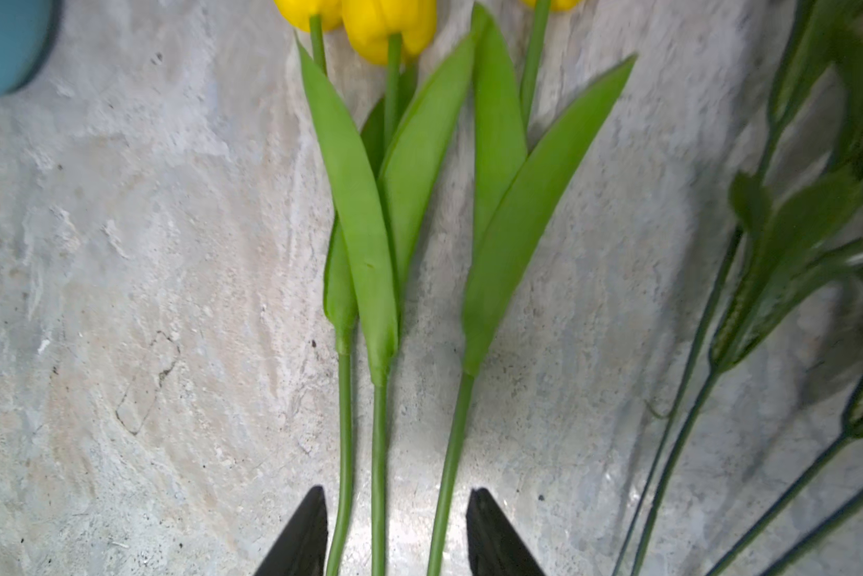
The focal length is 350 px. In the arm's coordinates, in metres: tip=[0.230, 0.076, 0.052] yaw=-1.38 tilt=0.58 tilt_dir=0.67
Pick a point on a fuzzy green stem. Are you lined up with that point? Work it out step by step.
Fuzzy green stem: at (458, 427)
Going straight down, the gripper lands at: (431, 446)
Error right in the picture ≈ 0.012 m
Error up in the picture ≈ 0.008 m
Picture right, in the arm's axes = (cos(yaw), sin(yaw)) = (cos(-1.38), sin(-1.38)) = (0.190, -0.982)
Picture up, in the arm's axes = (-sin(yaw), cos(yaw)) = (0.982, 0.190)
Move = error right × picture right + error up × picture up = 0.012 × (0.190, -0.982) + 0.008 × (0.982, 0.190) = (0.010, -0.010) m
Goal = tip + move = (0.230, 0.076) + (0.010, -0.010) = (0.240, 0.066) m
Length of the move = √(0.010² + (-0.010)²) = 0.014 m
Lined up (within 0.02 m)? 0.014 < 0.02, so yes
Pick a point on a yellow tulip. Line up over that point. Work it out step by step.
Yellow tulip: at (375, 18)
Going straight down, the gripper lands at: (431, 446)
Error right in the picture ≈ -0.016 m
Error up in the picture ≈ 0.152 m
Picture right, in the arm's axes = (cos(yaw), sin(yaw)) = (cos(-1.38), sin(-1.38)) = (0.190, -0.982)
Picture up, in the arm's axes = (-sin(yaw), cos(yaw)) = (0.982, 0.190)
Move = error right × picture right + error up × picture up = -0.016 × (0.190, -0.982) + 0.152 × (0.982, 0.190) = (0.146, 0.045) m
Goal = tip + move = (0.230, 0.076) + (0.146, 0.045) = (0.376, 0.121) m
Length of the move = √(0.146² + 0.045²) = 0.153 m
Lined up before moving (within 0.02 m)? 0.153 ≥ 0.02, so no
